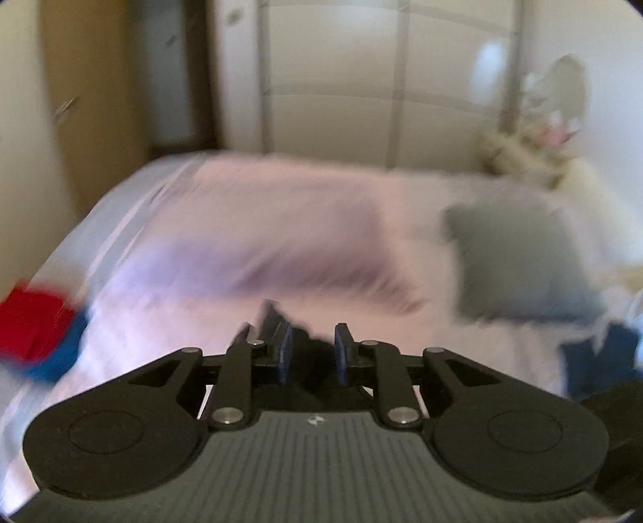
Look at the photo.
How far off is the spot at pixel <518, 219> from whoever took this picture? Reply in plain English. Somewhere near 67.9 centimeters.
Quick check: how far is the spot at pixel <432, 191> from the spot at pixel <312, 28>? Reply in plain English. I'd say 120.4 centimeters.
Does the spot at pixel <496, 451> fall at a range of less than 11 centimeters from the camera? yes
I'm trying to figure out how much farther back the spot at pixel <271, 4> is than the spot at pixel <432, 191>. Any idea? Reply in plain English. Around 23.6 centimeters deeper.
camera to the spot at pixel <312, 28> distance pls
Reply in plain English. Around 135.8 centimeters.
